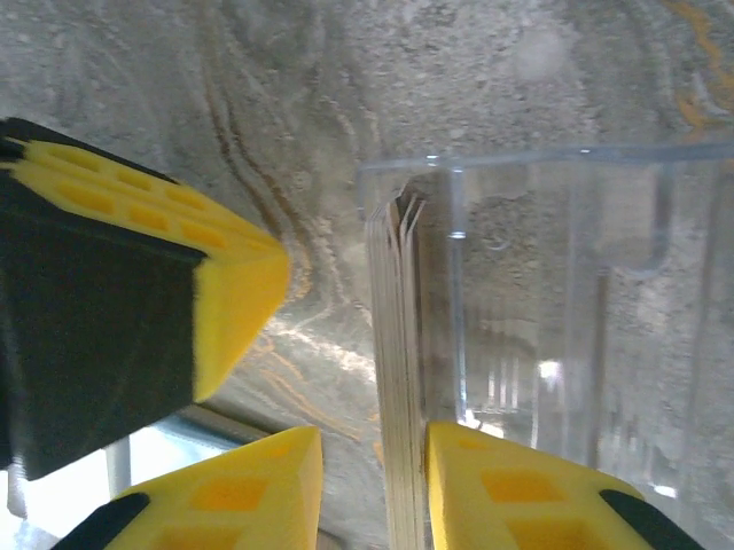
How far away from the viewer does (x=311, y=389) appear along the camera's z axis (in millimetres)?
162

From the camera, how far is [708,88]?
0.340 ft

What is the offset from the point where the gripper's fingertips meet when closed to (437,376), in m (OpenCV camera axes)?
(0.021, -0.003, 0.052)

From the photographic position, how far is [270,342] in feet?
0.529

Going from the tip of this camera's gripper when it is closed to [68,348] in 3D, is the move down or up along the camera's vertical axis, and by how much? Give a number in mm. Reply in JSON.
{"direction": "up", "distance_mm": 22}

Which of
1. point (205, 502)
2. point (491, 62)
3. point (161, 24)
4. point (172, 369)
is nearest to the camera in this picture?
point (205, 502)

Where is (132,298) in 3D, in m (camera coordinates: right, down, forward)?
(-0.044, 0.004, 0.083)

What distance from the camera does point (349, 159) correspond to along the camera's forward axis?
13.3 centimetres

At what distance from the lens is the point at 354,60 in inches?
4.90

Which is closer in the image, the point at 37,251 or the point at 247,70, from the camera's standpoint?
the point at 37,251

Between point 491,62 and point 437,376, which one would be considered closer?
point 491,62

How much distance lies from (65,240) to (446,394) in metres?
0.114

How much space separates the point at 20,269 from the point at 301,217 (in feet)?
0.268

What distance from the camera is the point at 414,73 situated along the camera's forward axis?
12.1cm

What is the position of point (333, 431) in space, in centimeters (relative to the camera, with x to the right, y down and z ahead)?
(-1.3, 5.7, 16.4)

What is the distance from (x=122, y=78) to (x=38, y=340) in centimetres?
10.7

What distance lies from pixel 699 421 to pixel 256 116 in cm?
15.7

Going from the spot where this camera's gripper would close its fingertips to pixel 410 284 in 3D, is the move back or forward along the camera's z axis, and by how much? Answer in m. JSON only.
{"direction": "forward", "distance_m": 0.033}

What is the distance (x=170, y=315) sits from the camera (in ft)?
0.291

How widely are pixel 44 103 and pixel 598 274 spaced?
0.194 m

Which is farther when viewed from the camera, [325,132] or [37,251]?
[325,132]

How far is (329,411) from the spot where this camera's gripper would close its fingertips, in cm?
7.2

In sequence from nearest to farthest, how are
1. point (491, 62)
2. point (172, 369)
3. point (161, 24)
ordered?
1. point (172, 369)
2. point (491, 62)
3. point (161, 24)

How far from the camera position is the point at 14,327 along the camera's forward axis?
0.245 feet

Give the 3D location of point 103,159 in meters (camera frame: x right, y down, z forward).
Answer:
(-0.066, -0.029, 0.110)

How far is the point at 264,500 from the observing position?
0.209 ft

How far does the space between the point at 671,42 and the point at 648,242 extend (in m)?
0.047
